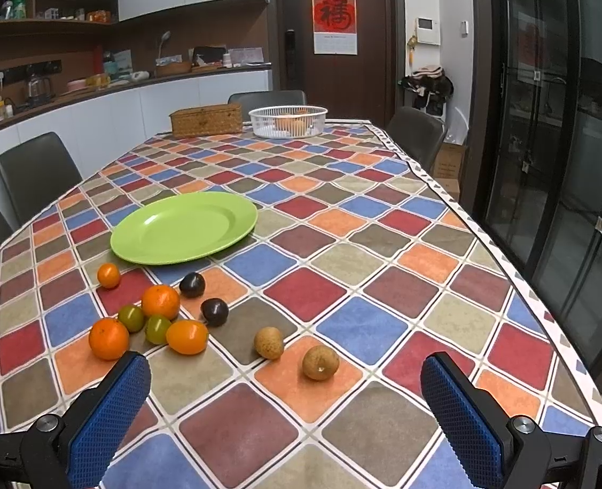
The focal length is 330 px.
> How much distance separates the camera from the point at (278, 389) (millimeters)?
242 millimeters.
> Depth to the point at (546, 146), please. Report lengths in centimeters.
122.4 centimeters.
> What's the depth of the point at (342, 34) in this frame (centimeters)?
215.2 centimeters.
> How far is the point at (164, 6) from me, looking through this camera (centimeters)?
159.0 centimeters.
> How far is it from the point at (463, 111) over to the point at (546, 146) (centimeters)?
72.1 centimeters.
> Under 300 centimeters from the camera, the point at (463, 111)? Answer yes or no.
Yes.
